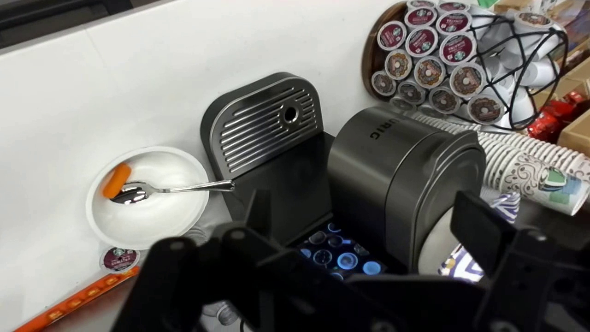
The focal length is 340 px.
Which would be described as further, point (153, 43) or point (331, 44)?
point (331, 44)

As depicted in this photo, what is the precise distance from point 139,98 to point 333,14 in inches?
13.16

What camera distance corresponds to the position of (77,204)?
44.7 cm

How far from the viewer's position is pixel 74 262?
0.474m

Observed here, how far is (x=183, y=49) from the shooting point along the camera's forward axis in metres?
0.445

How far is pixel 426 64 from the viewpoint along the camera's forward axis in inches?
22.51

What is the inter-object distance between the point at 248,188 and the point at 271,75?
0.599ft

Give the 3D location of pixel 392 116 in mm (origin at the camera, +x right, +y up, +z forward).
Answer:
(104, 56, 370)

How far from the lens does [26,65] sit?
1.177 ft

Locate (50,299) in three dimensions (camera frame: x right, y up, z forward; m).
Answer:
(-0.346, -0.186, 0.475)

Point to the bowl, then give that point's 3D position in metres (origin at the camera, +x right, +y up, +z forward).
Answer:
[165,216], at (-0.191, -0.072, 0.493)

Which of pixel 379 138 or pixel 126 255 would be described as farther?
pixel 126 255

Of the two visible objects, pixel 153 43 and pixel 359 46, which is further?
pixel 359 46

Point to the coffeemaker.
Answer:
[368, 152]

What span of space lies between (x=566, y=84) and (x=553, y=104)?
0.082 m

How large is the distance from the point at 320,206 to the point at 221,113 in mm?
189

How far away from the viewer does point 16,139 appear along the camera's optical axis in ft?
1.251

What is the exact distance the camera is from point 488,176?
2.104ft

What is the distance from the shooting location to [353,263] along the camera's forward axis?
0.372 meters
